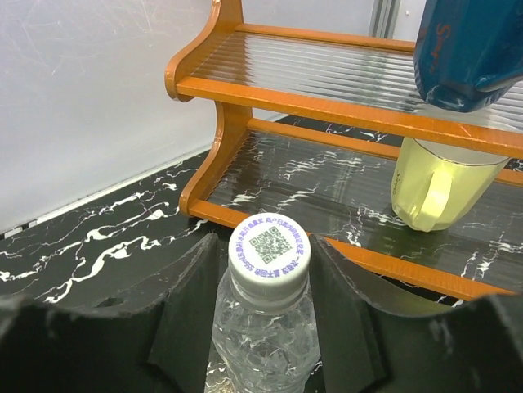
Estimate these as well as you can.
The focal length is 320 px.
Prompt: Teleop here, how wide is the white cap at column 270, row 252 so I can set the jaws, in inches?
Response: 1.2

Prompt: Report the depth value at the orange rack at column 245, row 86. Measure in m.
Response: 0.285

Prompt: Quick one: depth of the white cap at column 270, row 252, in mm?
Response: 128

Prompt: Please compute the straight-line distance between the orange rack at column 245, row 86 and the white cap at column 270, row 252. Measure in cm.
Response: 20.0

